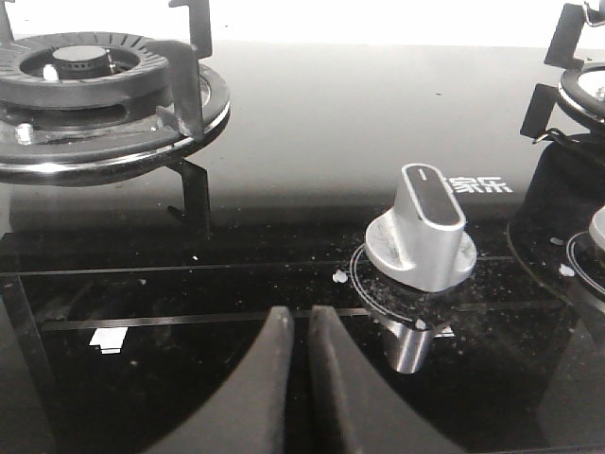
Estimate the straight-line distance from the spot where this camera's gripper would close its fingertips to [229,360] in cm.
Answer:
5.0

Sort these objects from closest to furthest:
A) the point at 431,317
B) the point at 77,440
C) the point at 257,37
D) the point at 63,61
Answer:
the point at 77,440 < the point at 431,317 < the point at 63,61 < the point at 257,37

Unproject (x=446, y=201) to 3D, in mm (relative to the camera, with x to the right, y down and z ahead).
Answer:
(51, -2, 167)

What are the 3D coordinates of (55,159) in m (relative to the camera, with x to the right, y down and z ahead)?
(-0.129, -0.025, 0.246)

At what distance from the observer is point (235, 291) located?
0.602 ft

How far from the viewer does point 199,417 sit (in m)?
0.068

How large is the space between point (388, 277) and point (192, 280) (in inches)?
3.09

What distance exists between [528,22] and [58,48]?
1.753 feet

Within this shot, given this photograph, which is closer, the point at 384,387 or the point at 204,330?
the point at 384,387

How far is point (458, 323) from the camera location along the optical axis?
0.568 ft

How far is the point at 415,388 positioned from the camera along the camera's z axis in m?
0.150

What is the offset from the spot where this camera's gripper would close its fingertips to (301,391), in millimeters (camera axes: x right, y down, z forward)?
(0, 25, 33)

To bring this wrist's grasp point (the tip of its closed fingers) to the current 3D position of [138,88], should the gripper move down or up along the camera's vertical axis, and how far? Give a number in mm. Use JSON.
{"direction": "up", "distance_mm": 105}

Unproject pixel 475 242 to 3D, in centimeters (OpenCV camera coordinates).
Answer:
(7.9, 1.6, 21.3)

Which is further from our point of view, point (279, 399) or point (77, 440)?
point (77, 440)

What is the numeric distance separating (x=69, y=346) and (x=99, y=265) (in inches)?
1.65

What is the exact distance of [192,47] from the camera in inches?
9.15

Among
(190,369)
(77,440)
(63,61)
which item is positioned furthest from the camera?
(63,61)

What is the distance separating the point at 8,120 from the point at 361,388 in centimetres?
28.0

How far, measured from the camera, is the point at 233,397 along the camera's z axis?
0.074 metres

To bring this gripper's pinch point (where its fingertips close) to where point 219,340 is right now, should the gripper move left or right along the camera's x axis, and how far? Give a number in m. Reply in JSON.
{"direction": "left", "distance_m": 0.029}

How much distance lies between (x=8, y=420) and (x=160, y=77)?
21.3 cm

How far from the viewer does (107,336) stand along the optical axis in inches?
6.46

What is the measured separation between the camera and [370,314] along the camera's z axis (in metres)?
0.175

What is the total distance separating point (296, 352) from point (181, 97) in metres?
0.158

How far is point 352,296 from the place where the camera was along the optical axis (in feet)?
0.597
